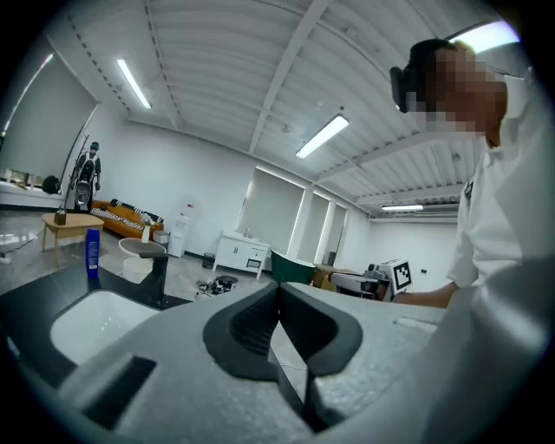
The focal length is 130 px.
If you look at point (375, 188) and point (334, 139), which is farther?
point (375, 188)

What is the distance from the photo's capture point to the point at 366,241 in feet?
15.591

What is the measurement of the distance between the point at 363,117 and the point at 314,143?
85.1 cm

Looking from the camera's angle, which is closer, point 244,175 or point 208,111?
point 208,111

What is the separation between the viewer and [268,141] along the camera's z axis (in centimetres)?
268.3

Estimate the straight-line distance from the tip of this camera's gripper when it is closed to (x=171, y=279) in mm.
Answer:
2319

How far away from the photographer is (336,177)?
335.3 centimetres

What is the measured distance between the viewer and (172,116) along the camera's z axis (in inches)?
74.20

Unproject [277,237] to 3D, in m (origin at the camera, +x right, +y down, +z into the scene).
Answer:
(-0.022, 0.488, 3.577)

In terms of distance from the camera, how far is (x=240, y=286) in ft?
7.159

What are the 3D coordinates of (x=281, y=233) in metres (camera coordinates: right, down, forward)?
(0.098, 0.397, 3.629)

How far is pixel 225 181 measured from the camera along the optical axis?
302.8 centimetres

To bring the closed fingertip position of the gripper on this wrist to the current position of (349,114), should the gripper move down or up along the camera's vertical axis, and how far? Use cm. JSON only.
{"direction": "up", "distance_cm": 156.0}

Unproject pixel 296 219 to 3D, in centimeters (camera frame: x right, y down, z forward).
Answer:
(53.6, 1.0, 381.1)

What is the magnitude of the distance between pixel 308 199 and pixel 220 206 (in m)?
2.512

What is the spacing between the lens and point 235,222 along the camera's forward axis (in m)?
3.144

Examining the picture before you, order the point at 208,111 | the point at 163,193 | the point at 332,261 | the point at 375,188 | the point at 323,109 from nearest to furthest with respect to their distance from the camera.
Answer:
the point at 323,109, the point at 208,111, the point at 163,193, the point at 375,188, the point at 332,261

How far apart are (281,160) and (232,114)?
1.594 metres

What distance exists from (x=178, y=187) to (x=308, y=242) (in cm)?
384.9

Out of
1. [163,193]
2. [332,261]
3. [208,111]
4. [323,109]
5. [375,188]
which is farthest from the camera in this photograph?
[332,261]

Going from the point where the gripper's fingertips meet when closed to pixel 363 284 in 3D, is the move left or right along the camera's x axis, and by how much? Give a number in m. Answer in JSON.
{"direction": "right", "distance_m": 0.157}

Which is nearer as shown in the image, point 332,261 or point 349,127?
point 349,127

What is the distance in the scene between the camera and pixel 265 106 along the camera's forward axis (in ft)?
5.082

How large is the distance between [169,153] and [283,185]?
3.116 m

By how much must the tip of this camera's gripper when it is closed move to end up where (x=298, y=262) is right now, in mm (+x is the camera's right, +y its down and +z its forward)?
(531, 1056, 3161)

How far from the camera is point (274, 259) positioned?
116.78 inches

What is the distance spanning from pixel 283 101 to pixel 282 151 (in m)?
1.352
